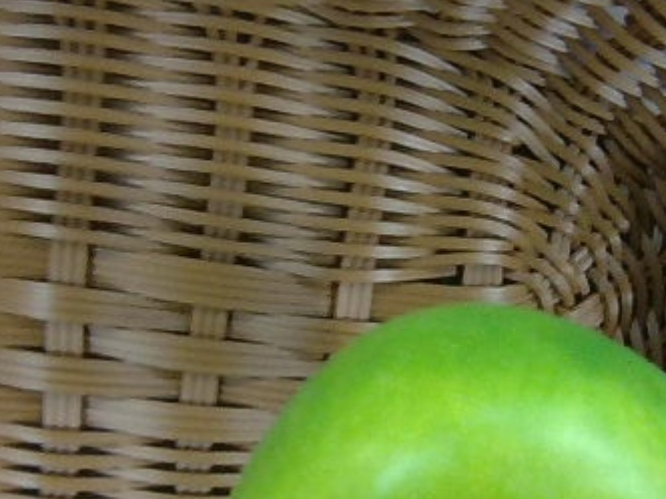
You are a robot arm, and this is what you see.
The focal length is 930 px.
<question>How far from the camera would you say the surface at <420, 77> is? I need it in mm. A rough figure will do.</question>
<answer>approx. 226 mm</answer>
<question>I'm checking: the surface at <327, 189> further than 500 mm from the camera? Answer yes or no.</question>
<answer>no</answer>
<question>At what distance from the camera does the surface at <257, 387> appear? I need it in mm. A rough figure will do.</question>
<answer>approx. 225 mm</answer>
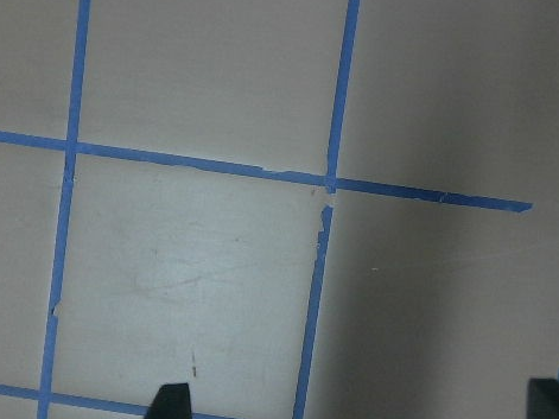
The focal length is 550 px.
<question>How far from the camera would you say the surface at <109, 11> is? I need it in mm. A rough figure will do.</question>
<answer>approx. 498 mm</answer>
<question>I'm checking: the surface at <351, 341> further than 300 mm from the camera? Answer yes or no.</question>
<answer>yes</answer>
<question>At what distance from the camera does the surface at <222, 179> appear? I need it in mm. A rough figure will do.</question>
<answer>approx. 506 mm</answer>
